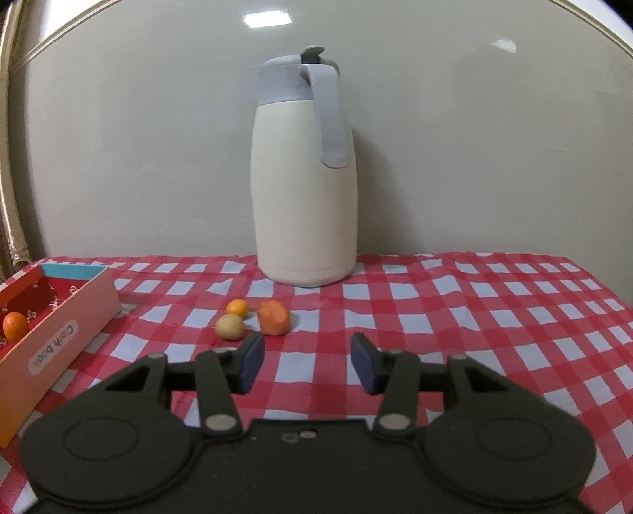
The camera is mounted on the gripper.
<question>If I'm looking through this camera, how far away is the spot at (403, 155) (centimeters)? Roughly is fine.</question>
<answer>41 cm.</answer>
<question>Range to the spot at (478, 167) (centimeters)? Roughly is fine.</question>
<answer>It's 40 cm away.</answer>
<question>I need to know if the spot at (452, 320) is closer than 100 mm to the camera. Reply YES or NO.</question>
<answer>NO.</answer>
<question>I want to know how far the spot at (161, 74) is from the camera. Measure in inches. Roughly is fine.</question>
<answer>About 15 in from the camera.</answer>
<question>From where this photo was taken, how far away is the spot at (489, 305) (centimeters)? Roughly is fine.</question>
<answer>Around 29 cm.</answer>
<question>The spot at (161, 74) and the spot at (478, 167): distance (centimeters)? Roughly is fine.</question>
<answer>~55 cm</answer>
